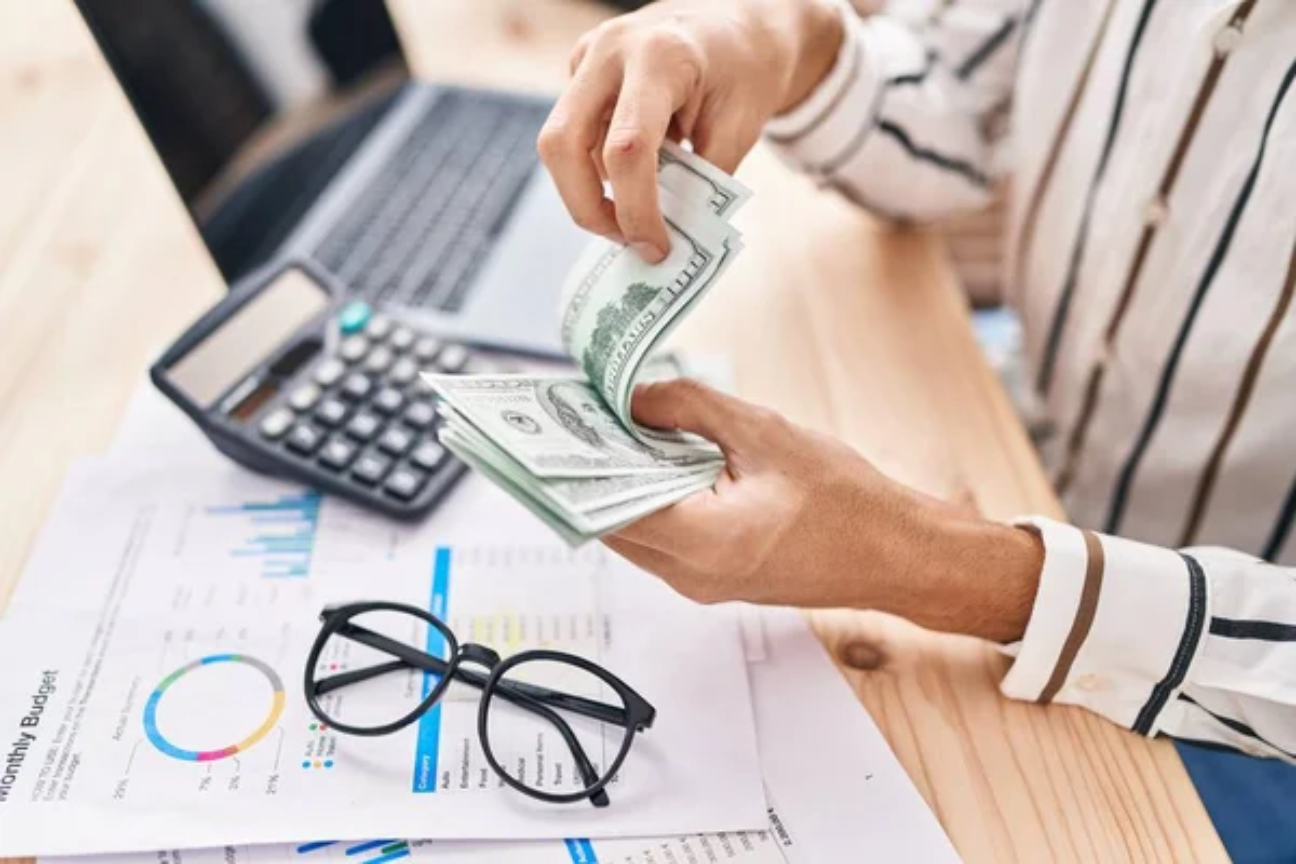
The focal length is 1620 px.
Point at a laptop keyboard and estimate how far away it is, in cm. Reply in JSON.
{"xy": [437, 204], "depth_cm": 93.2}
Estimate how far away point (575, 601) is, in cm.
70.9
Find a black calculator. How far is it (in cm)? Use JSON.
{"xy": [318, 389], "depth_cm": 75.8}
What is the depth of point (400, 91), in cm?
102.0
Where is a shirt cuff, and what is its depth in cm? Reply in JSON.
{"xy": [1109, 625], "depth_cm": 67.6}
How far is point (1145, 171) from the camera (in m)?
0.801
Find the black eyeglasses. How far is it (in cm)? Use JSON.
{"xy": [508, 698], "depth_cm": 66.2}
